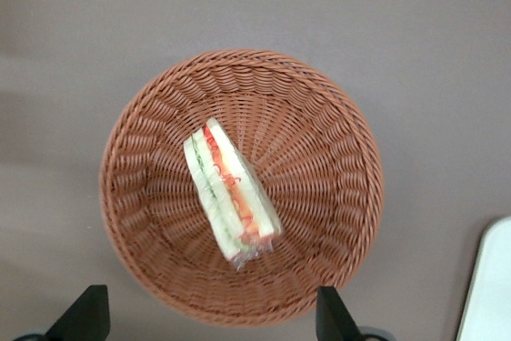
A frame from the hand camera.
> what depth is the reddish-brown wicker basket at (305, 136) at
39 cm
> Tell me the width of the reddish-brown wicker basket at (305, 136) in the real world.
29 cm
